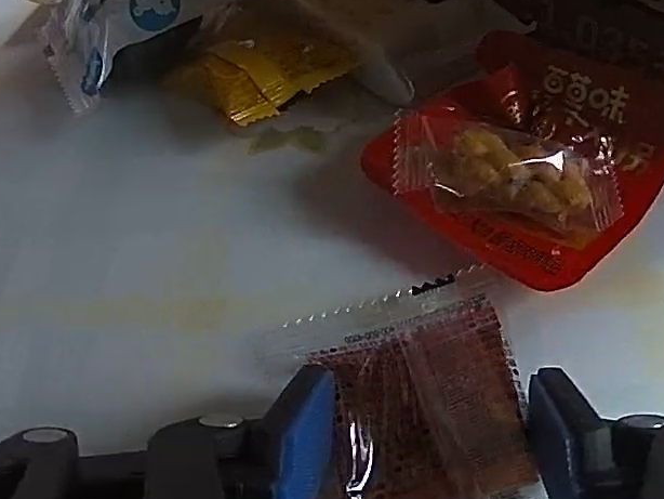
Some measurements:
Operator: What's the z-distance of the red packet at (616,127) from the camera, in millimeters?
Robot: about 220 mm
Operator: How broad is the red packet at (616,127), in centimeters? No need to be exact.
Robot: about 6 cm
